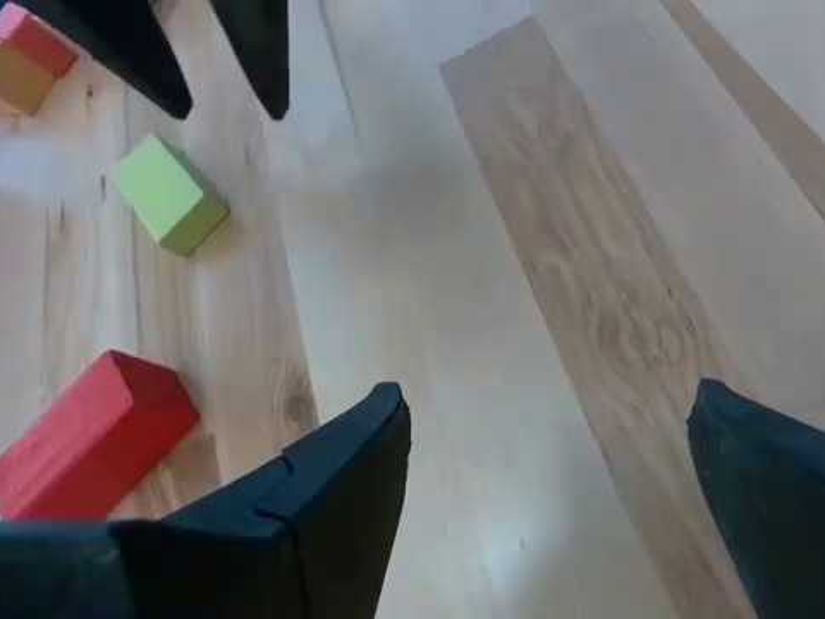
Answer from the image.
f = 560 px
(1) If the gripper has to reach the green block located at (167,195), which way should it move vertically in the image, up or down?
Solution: up
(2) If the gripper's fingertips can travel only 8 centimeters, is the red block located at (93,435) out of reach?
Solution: Yes
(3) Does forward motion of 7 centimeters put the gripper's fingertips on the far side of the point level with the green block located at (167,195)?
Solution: No
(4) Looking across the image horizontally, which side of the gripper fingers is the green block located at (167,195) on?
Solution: left
